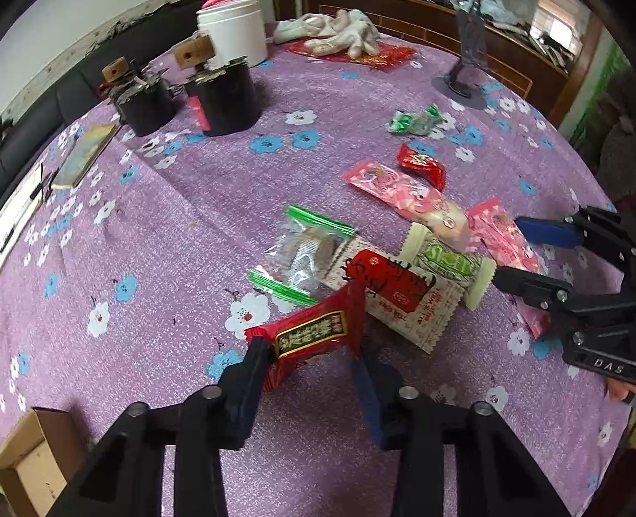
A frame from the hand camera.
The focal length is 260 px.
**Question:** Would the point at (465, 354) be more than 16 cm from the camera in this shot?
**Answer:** No.

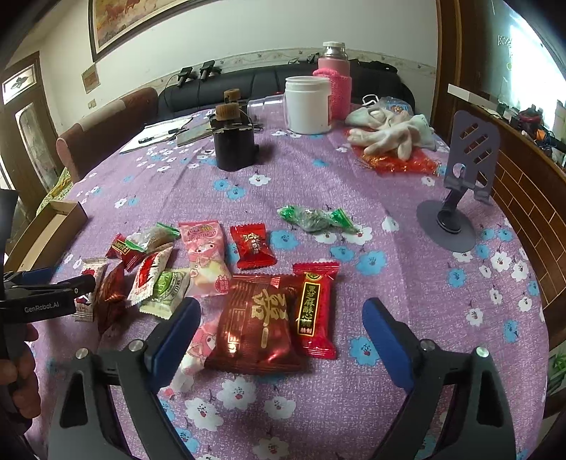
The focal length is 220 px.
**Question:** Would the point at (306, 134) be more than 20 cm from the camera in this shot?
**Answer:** Yes.

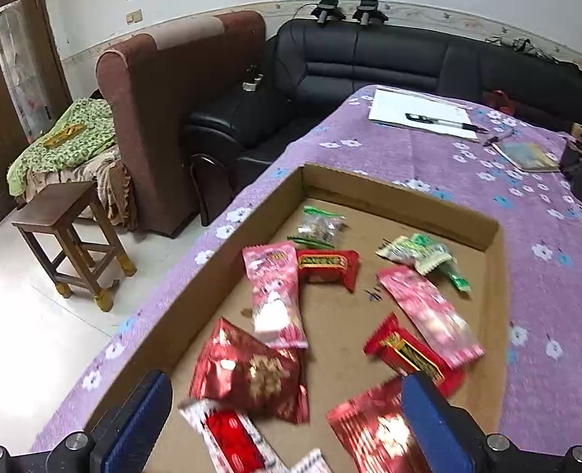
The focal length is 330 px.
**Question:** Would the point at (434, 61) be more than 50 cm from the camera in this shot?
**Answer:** Yes.

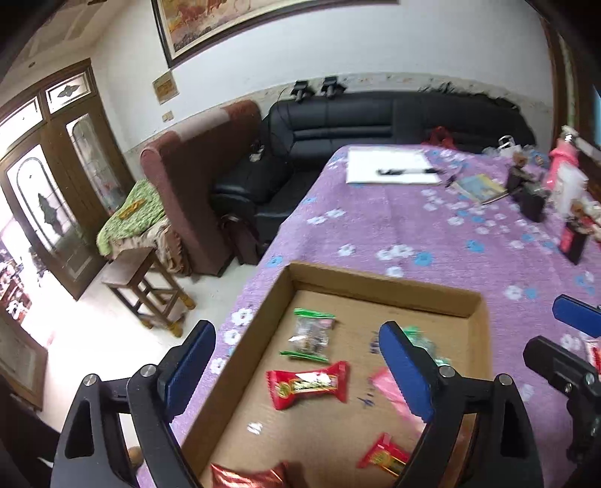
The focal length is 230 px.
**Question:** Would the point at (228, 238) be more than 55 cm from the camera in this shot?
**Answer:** Yes.

